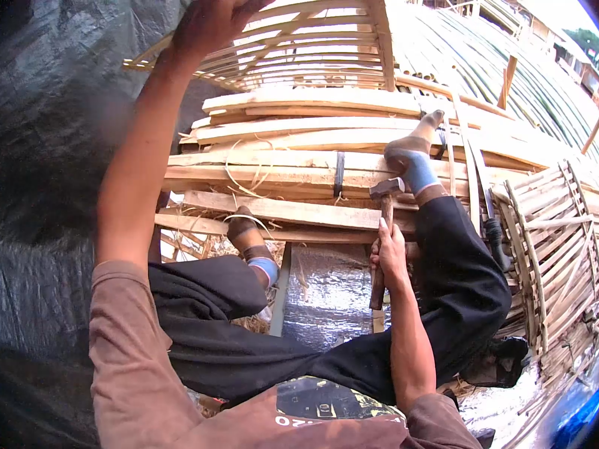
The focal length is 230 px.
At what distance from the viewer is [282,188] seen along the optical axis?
2.060 ft

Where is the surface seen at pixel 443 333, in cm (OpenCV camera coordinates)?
(26.0, 19.7, 32.1)

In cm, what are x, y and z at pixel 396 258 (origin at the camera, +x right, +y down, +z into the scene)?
(17.9, 6.4, 39.6)

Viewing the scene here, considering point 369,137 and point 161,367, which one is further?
point 369,137

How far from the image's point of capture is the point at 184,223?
0.663m

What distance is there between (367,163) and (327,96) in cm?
27.2

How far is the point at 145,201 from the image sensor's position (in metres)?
0.195

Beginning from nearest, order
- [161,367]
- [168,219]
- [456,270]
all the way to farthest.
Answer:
[161,367], [456,270], [168,219]

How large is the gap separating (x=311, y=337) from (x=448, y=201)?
1.586 feet

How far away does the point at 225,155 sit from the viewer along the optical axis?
669mm

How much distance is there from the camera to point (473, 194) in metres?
0.479

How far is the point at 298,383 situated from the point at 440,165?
1.998 ft

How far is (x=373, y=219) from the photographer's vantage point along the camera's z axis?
561 mm

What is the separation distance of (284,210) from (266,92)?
42.7 centimetres

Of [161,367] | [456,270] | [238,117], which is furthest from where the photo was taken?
[238,117]

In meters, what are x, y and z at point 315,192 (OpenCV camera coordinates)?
(0.043, -0.087, 0.620)

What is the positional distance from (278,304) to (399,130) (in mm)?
620

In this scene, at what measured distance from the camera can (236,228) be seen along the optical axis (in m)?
0.599

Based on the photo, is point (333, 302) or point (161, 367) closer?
point (161, 367)

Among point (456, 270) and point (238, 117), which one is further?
point (238, 117)

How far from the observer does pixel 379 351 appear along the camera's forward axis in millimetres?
434

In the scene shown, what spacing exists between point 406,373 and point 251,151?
682mm

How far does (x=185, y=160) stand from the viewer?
694 mm
